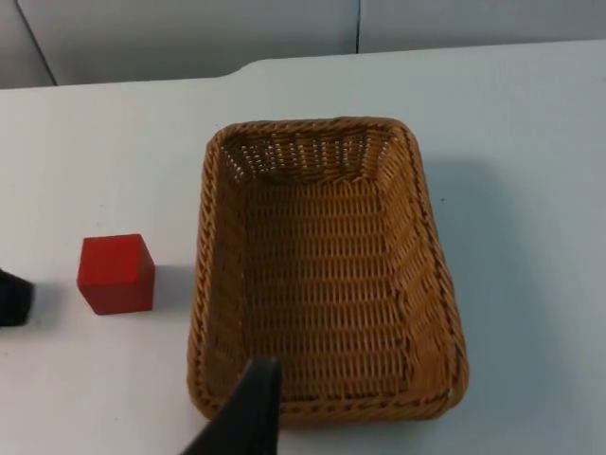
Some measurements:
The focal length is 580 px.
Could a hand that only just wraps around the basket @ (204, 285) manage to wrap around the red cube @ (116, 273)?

yes

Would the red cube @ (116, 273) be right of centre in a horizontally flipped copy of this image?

yes

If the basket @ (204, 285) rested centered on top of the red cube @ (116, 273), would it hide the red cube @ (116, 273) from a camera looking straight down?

yes

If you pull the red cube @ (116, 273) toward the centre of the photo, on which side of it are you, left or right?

right

